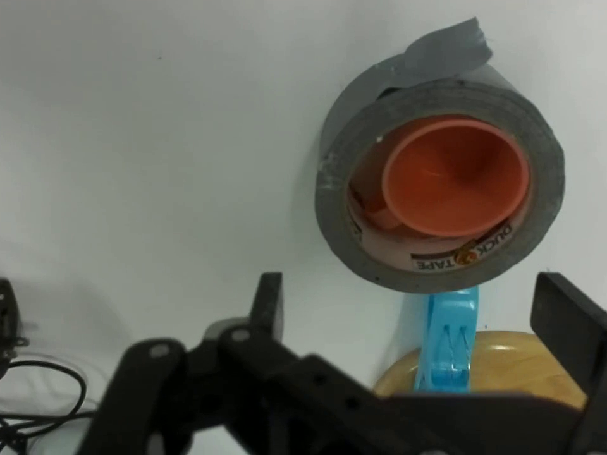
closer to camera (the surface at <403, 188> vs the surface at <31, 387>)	the surface at <403, 188>
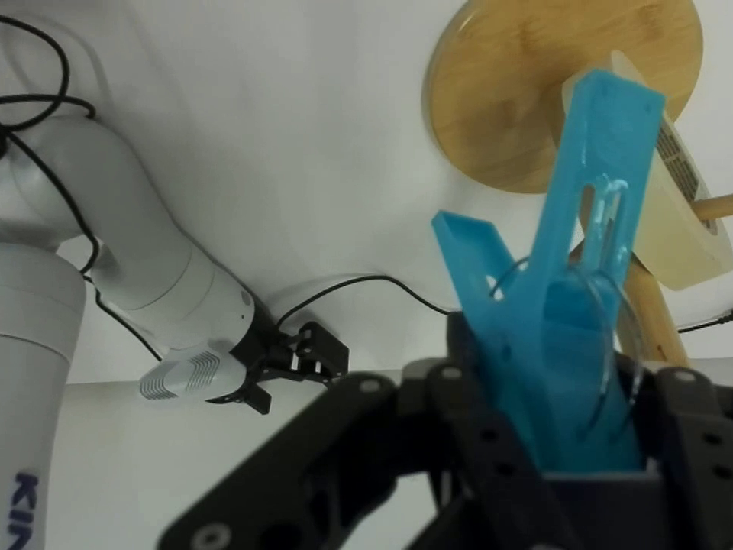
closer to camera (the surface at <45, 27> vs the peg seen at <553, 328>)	the peg seen at <553, 328>
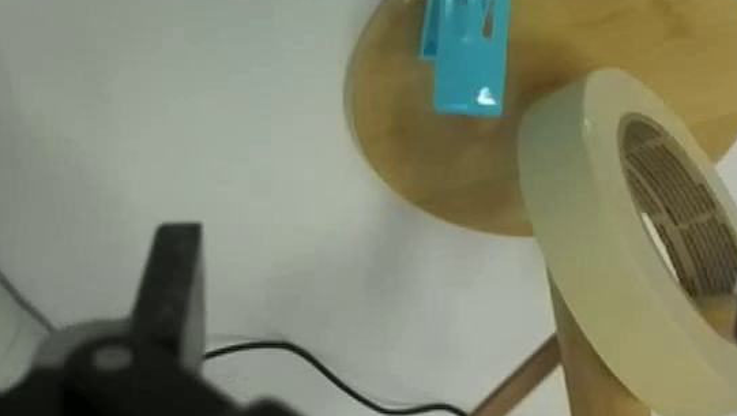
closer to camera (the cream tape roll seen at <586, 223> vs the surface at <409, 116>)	the cream tape roll seen at <586, 223>
